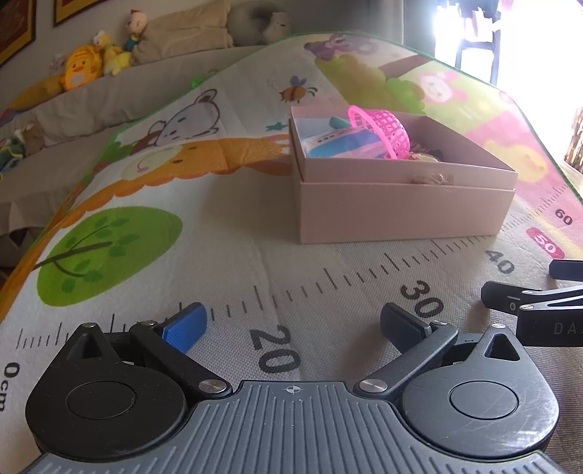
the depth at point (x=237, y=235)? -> 22.0 centimeters
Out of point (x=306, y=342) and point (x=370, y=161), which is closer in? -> point (x=306, y=342)
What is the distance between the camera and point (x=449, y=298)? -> 16.2 centimeters
